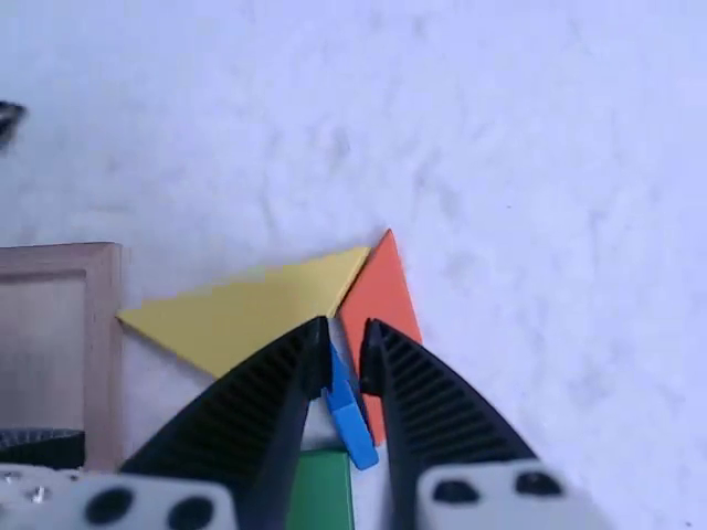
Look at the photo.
(1) In this picture, how far from the camera is point (362, 208)? Roughly is fine.
Solution: Roughly 0.19 meters from the viewpoint.
(2) What depth would a depth sensor at the camera report for point (581, 31)? Roughly is fine.
Solution: Point (581, 31) sits about 0.19 meters away.
(3) What is the true 3D distance from point (76, 108) to point (605, 301)? Roughly is fine.
Solution: About 0.22 meters.
(4) Under 0.1 meters from the camera, point (145, 304)? (yes/no)
Solution: No
(5) Which one is farther, camera-wise: point (76, 108) or point (605, 301)?
Solution: Point (76, 108) lies farther out.
(6) i need the depth for point (463, 167)
Roughly is fine.
Solution: 0.19 meters, roughly.
(7) How far does point (531, 398) lie from the point of view of this shot? Roughly is fine.
Solution: Estimated at 0.18 meters.
